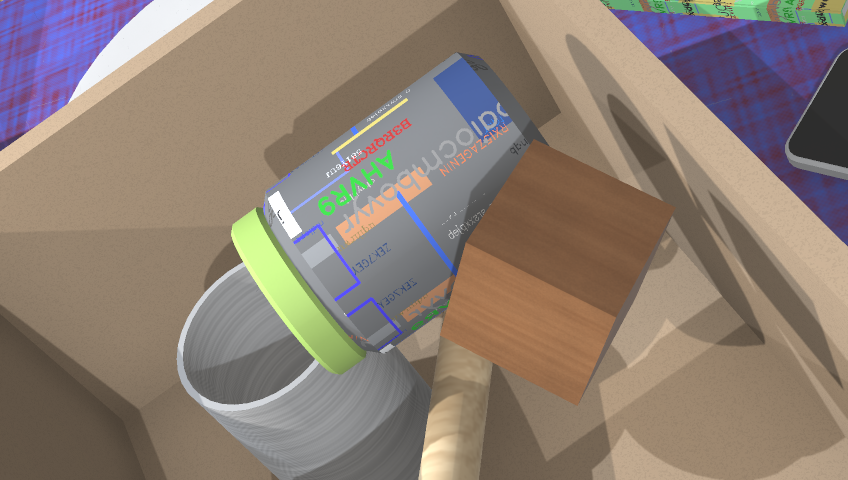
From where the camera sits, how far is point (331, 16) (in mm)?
677

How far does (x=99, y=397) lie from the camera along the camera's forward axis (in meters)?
0.76

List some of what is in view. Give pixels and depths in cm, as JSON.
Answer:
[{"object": "jar", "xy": [385, 213], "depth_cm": 53.9}]

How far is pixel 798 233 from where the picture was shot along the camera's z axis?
0.46 m

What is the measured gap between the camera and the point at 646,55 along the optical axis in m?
0.53

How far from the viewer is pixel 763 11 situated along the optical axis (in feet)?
2.45

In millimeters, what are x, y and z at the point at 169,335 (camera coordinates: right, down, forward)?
(-127, 48, 753)

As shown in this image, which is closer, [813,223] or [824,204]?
[813,223]

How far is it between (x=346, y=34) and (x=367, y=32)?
0.01 metres

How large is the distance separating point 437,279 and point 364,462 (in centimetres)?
12.9

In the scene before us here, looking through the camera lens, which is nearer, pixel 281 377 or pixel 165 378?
pixel 281 377

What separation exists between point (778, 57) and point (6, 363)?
1.281 ft

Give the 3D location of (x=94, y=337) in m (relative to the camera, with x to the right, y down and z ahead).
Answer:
(-0.160, 0.047, 0.733)

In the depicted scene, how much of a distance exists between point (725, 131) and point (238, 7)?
9.78 inches

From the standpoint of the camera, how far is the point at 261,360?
2.252 ft

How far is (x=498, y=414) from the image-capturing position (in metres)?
0.68

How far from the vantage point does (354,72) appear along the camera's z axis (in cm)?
70.1

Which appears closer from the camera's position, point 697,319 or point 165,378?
point 697,319
